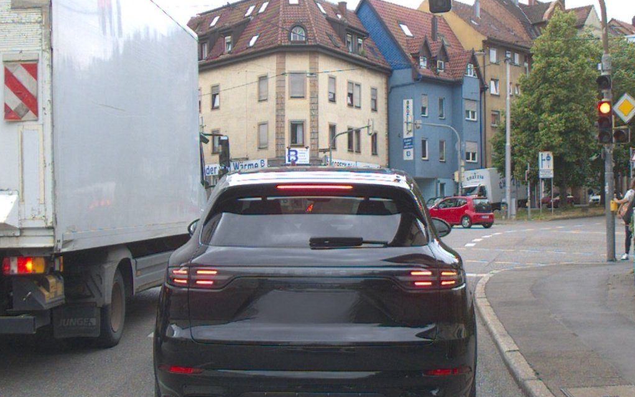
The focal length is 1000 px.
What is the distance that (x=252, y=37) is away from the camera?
72.3 metres

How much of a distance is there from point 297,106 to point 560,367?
202 feet

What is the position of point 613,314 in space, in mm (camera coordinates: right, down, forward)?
(3202, 1196, 10925)

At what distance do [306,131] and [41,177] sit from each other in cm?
6210

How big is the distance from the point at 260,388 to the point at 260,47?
66.0m

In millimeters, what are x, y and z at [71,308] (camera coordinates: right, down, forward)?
(-2180, 929, 8864)

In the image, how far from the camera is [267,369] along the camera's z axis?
5.50 metres

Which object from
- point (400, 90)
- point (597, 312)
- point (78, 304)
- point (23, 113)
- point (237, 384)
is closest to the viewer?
point (237, 384)

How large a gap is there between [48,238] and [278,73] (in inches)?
2459

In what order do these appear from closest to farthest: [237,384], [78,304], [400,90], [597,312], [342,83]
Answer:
[237,384], [78,304], [597,312], [342,83], [400,90]

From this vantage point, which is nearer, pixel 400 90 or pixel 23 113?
pixel 23 113

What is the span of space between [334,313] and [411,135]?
240 feet

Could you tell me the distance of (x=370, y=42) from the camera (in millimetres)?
79395

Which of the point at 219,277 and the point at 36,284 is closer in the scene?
the point at 219,277

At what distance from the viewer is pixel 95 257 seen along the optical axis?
907 centimetres

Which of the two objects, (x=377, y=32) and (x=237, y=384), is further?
(x=377, y=32)

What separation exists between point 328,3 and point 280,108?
12078mm

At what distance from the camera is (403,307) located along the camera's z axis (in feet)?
18.2

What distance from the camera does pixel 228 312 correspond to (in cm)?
561

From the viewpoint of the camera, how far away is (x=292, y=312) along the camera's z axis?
559 centimetres

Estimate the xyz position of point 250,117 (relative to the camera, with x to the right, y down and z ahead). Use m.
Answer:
(-4.79, -5.46, 71.61)

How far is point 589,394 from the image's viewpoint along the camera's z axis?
7.20m

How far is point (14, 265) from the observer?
7.44m
